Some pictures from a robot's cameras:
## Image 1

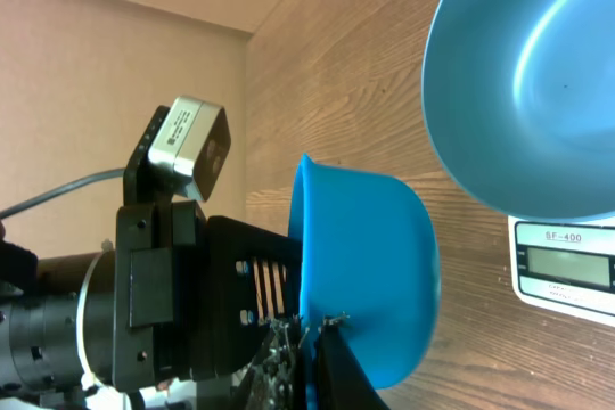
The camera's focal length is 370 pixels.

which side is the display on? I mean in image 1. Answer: Right.
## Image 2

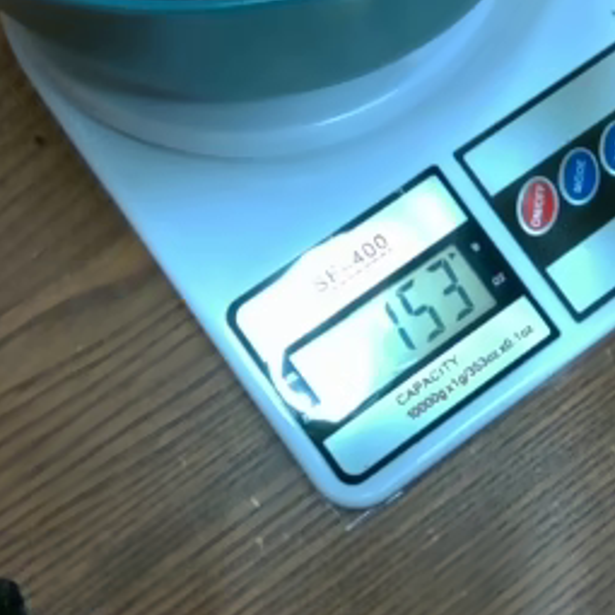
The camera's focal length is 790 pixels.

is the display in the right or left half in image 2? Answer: Right.
